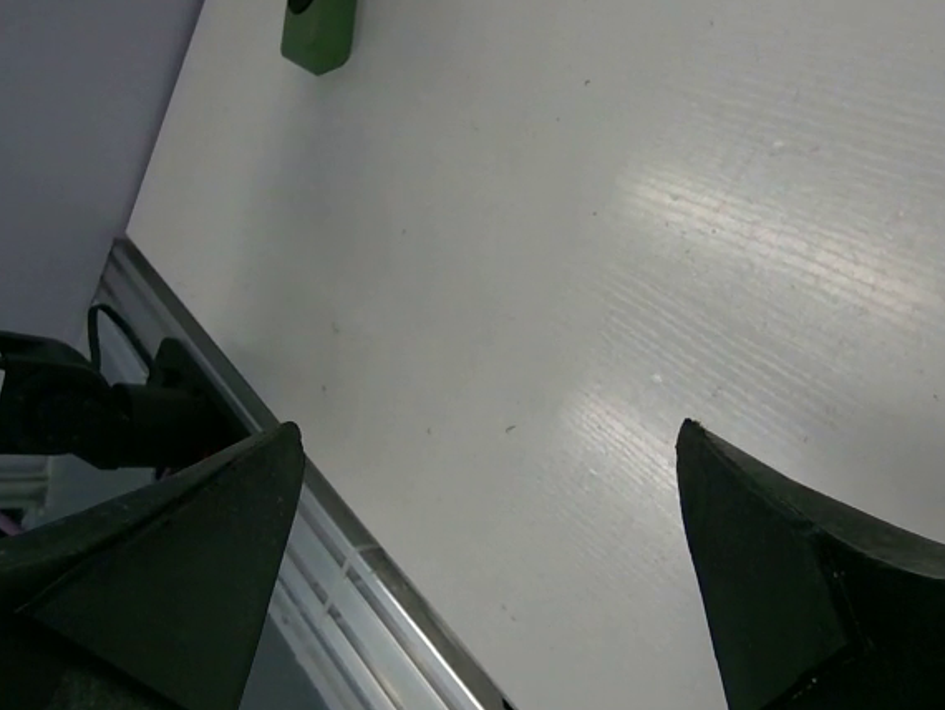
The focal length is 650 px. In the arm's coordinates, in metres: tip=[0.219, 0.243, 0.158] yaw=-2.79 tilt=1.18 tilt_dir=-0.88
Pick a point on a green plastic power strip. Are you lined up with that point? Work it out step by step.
Green plastic power strip: at (332, 17)
Going straight down, the gripper lands at: (732, 455)
Gap right in the image ≈ -0.248 m
Gap up in the image ≈ 0.304 m
Image right, in the arm's axes = (cos(yaw), sin(yaw)) = (cos(-2.79), sin(-2.79)) = (-0.939, -0.344)
Image up, in the arm's axes = (-sin(yaw), cos(yaw)) = (0.344, -0.939)
Move = gap right × image right + gap up × image up = -0.248 × (-0.939, -0.344) + 0.304 × (0.344, -0.939) = (0.337, -0.200) m
New position = tip + move = (0.219, 0.243) + (0.337, -0.200) = (0.556, 0.043) m
Length of the move = √(0.337² + (-0.200)²) = 0.392 m
Lined up (within 0.02 m)? 0.392 ≥ 0.02, so no
